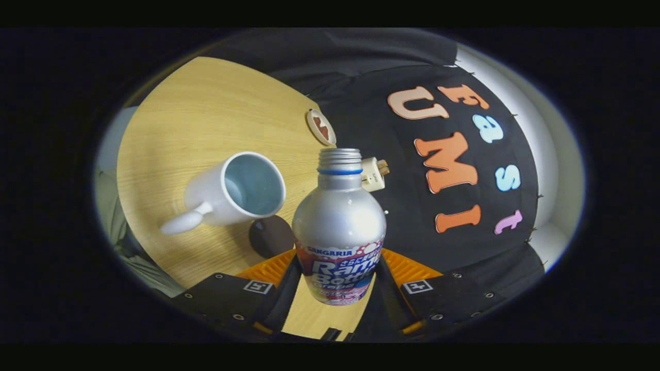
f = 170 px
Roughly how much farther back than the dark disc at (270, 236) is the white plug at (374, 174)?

Approximately 35.7 cm

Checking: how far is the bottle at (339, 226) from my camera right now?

Approximately 9.2 cm

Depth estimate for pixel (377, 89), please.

Approximately 83.1 cm

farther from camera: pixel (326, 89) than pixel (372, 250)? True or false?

True

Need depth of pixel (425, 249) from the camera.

Approximately 78.0 cm

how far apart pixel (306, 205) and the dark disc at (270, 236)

Approximately 19.7 cm

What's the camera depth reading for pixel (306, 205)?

Approximately 10.6 cm

